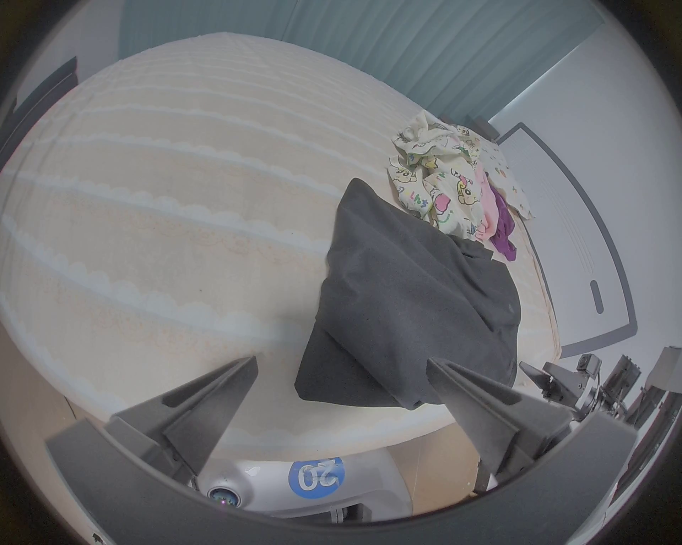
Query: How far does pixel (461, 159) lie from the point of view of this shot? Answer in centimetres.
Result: The depth is 23.1 cm.
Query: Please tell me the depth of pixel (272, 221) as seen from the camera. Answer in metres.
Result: 0.147 m, roughly.
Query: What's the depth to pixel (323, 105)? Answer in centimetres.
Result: Somewhere near 27.8 cm.
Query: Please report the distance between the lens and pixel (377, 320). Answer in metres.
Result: Close to 0.122 m.
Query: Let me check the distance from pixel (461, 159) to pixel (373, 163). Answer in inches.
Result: Approximately 5.6 in.
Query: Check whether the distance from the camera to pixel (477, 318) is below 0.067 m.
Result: no
